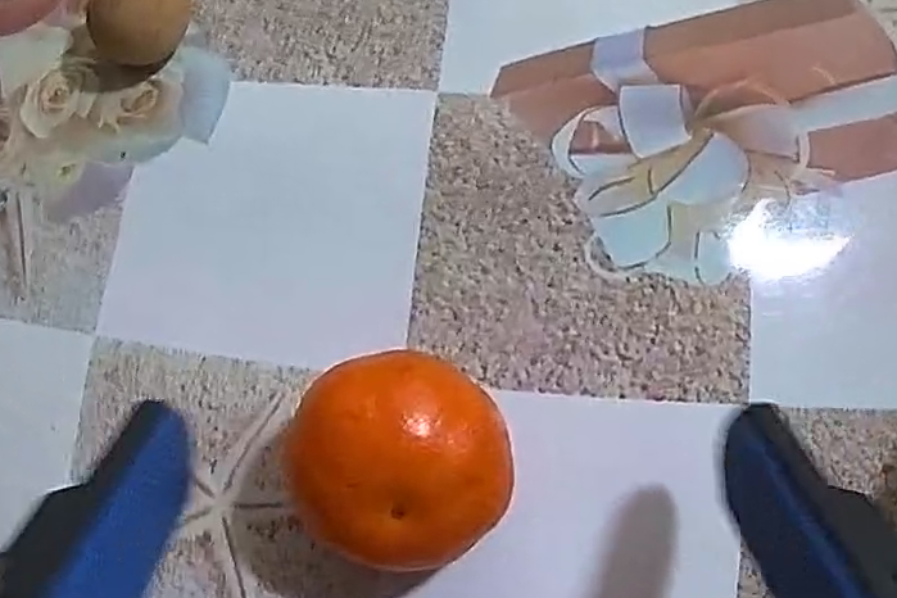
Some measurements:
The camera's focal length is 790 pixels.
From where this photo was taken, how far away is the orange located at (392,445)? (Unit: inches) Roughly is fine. ~4in.
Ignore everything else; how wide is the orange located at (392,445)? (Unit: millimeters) ~35mm.
